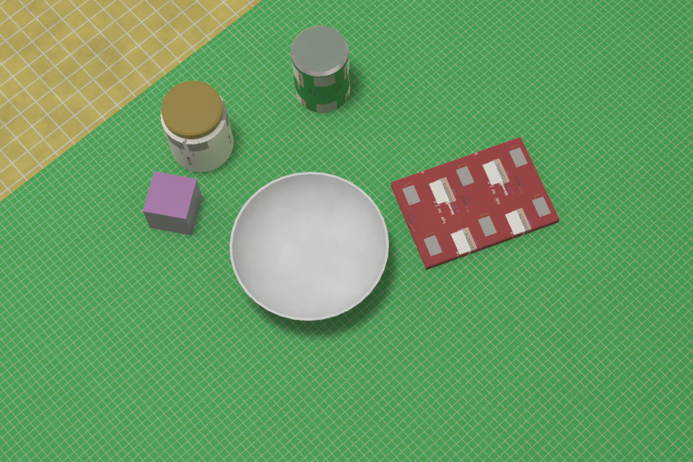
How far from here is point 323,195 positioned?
5.392 ft

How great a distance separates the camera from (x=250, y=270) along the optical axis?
5.286 feet

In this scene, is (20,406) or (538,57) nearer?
(20,406)

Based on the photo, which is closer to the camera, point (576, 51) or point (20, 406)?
point (20, 406)

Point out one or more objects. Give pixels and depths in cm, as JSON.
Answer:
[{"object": "book", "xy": [473, 203], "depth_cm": 165.3}, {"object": "cube", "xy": [172, 203], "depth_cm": 161.2}]

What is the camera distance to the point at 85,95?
8.225 feet

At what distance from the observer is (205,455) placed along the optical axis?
5.082ft

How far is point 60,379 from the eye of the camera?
5.212 feet

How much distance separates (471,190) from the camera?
1.66 meters

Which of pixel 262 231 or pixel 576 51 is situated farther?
pixel 576 51

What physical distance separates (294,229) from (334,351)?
0.557ft

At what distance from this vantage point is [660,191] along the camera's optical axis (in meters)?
1.67

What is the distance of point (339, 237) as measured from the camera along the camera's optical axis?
1.65 meters

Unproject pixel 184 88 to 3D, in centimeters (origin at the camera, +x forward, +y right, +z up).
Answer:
(161.1, -20.4, 18.0)

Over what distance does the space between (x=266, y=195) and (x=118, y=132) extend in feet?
0.78

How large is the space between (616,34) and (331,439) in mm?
681

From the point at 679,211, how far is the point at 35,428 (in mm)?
860

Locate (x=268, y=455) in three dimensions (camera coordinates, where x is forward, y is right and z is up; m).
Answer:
(1.547, -0.094, -0.272)
